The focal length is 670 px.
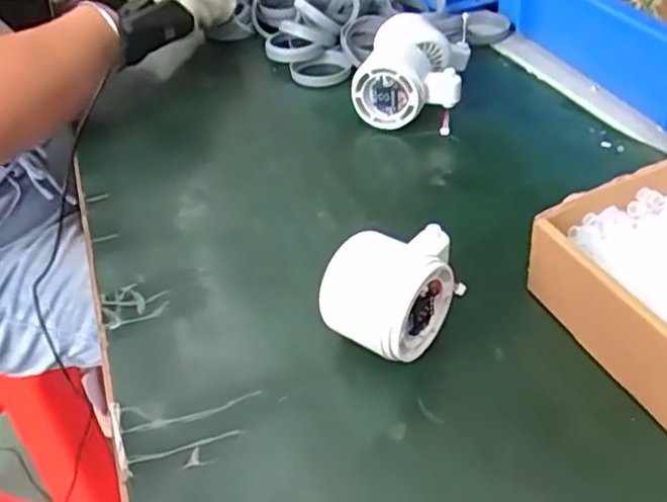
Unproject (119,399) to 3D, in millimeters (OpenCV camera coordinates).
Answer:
(-110, 77, 347)

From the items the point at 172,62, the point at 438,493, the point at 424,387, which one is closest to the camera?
the point at 438,493

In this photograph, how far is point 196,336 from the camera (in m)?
0.384

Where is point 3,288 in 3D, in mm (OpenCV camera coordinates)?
(-341, 39, 693)

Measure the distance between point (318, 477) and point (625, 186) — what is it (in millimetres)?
235

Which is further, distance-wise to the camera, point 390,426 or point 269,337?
point 269,337

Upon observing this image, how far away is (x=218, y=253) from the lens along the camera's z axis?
0.449 m

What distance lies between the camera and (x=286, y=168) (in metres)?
0.528

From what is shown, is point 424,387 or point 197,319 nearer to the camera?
point 424,387

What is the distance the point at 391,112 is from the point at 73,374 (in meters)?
0.490

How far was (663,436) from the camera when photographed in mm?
321

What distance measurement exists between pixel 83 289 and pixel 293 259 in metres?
0.342

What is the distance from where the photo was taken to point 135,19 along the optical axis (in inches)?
22.75

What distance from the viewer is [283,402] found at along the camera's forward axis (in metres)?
0.344

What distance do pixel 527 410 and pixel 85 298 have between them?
1.607 feet

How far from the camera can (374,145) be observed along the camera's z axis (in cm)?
56.1

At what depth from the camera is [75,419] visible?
0.821 metres

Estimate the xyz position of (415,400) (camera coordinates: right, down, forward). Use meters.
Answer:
(0.042, 0.076, 0.343)

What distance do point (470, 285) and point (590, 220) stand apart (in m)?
0.078

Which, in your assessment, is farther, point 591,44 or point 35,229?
point 35,229

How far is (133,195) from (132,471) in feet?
0.832

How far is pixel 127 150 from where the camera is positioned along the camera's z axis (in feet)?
1.777

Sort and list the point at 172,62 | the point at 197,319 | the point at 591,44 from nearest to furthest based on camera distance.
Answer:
1. the point at 197,319
2. the point at 591,44
3. the point at 172,62
